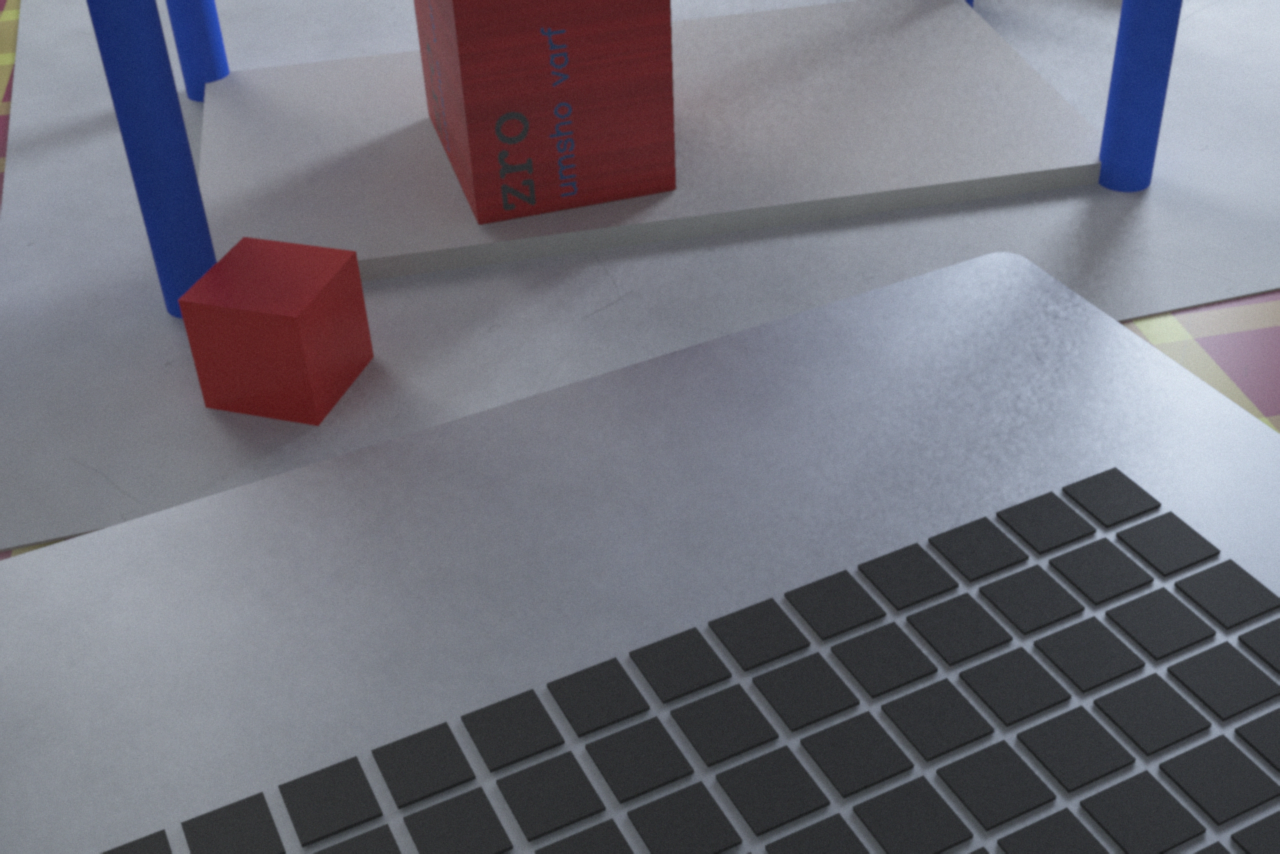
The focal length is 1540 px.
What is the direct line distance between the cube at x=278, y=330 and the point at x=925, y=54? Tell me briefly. The straight-line distance between the cube at x=278, y=330 and the point at x=925, y=54 is 29.6 cm.
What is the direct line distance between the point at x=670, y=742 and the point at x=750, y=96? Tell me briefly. The straight-line distance between the point at x=670, y=742 and the point at x=750, y=96 is 31.5 cm.
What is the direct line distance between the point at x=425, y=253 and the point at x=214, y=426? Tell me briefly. The straight-line distance between the point at x=425, y=253 and the point at x=214, y=426 is 9.3 cm.
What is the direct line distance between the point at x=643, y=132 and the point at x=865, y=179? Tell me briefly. The straight-line distance between the point at x=643, y=132 and the point at x=865, y=179 is 7.6 cm.
